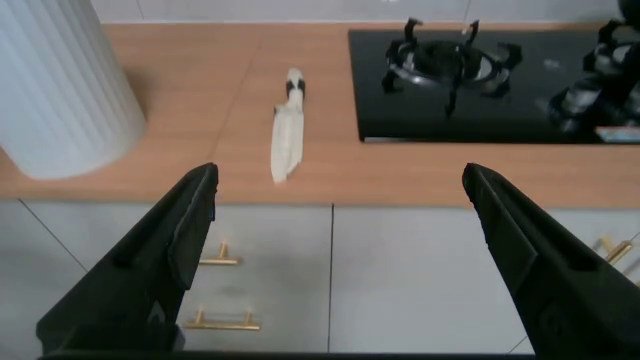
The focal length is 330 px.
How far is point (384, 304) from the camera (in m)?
0.586
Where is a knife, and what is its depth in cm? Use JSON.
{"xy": [287, 139], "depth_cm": 41.5}
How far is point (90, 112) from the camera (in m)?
0.368
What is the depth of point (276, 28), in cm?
76.4
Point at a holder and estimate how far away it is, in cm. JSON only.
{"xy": [60, 90], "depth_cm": 33.5}
